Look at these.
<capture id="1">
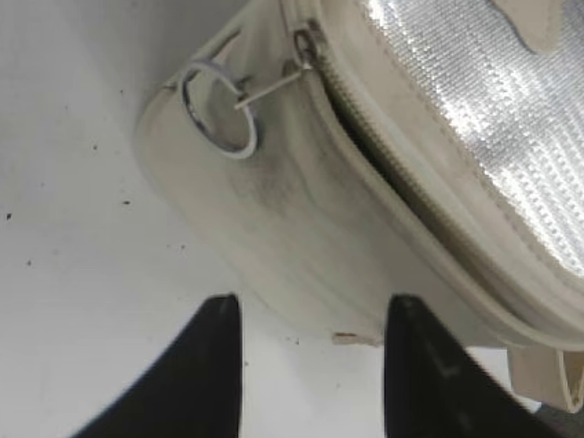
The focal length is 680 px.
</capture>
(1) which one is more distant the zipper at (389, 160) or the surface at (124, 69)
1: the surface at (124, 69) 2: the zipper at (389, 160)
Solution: 1
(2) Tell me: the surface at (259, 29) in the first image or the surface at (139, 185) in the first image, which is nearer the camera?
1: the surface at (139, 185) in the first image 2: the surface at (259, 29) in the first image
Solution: 2
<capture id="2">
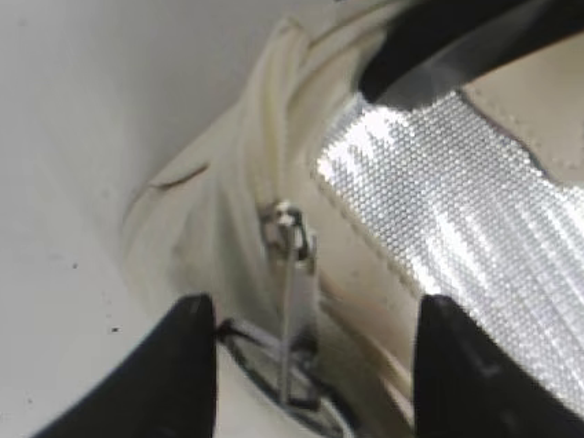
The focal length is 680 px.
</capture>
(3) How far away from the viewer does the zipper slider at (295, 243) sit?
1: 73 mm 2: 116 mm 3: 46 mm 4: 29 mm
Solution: 2
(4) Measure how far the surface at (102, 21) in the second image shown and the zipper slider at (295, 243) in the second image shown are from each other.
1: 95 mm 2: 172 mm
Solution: 2
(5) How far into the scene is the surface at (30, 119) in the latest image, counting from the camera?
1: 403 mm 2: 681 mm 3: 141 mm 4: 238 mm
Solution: 4
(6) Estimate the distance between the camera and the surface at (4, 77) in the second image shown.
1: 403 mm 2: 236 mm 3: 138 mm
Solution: 2
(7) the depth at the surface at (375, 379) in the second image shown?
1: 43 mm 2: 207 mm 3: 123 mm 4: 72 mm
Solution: 3
